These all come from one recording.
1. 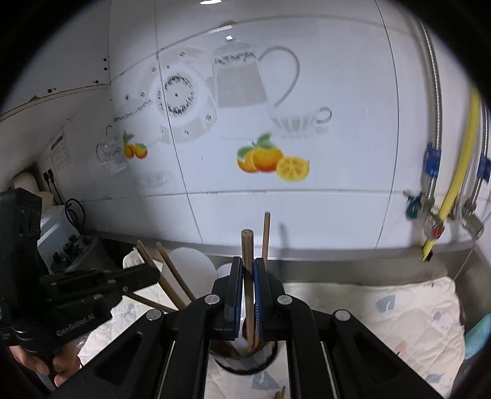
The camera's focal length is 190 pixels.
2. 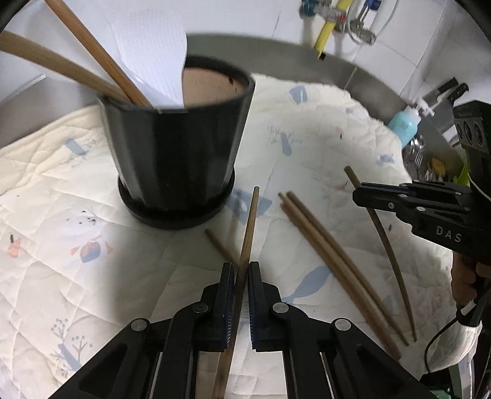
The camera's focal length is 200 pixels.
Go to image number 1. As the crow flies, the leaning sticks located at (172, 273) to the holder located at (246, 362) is 15 cm.
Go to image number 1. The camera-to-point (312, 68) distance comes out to 17 cm.
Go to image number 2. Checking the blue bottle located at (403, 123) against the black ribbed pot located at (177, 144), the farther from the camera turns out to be the blue bottle.
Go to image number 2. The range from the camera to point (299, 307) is 15 cm.
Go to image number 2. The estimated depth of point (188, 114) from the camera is 9 cm.
